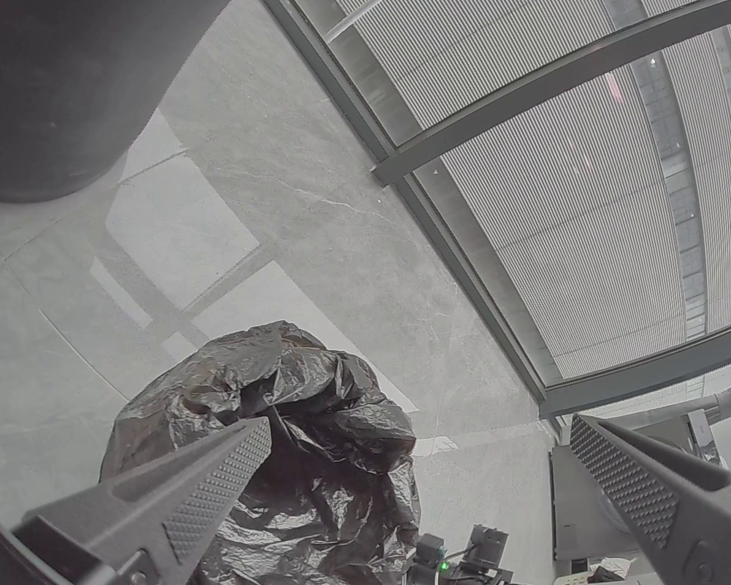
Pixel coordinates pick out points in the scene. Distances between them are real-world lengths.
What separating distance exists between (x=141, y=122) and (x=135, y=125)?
0.023 m

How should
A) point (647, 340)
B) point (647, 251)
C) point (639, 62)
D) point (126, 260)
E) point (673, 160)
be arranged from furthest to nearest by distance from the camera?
point (647, 340) > point (647, 251) > point (673, 160) > point (639, 62) > point (126, 260)

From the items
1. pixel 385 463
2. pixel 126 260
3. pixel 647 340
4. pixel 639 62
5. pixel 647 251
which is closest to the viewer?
pixel 385 463

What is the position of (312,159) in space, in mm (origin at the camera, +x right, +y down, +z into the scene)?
(-135, -318, 730)

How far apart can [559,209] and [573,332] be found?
2.081 feet

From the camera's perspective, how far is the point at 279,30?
0.774m

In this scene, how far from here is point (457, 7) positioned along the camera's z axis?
0.647m

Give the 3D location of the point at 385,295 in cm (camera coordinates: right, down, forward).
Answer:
(4.9, 0.9, 78.8)

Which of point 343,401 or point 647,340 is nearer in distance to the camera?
point 343,401

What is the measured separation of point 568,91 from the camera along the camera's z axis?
67.3 cm

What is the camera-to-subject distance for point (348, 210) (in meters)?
0.778

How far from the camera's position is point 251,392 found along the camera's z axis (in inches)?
8.08

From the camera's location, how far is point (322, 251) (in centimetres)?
66.4

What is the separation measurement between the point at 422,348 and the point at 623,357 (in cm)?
117.6

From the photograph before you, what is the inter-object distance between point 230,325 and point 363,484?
0.311 metres

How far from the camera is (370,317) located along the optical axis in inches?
28.18

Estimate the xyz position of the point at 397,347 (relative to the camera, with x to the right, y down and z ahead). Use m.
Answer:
(0.075, 0.131, 0.753)

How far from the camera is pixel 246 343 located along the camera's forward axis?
0.227m

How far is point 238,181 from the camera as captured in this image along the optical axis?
54.5 centimetres

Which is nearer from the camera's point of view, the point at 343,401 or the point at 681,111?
the point at 343,401

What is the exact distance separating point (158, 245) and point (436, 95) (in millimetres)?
846

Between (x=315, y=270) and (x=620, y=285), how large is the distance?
1162 millimetres

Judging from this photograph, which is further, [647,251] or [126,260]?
[647,251]
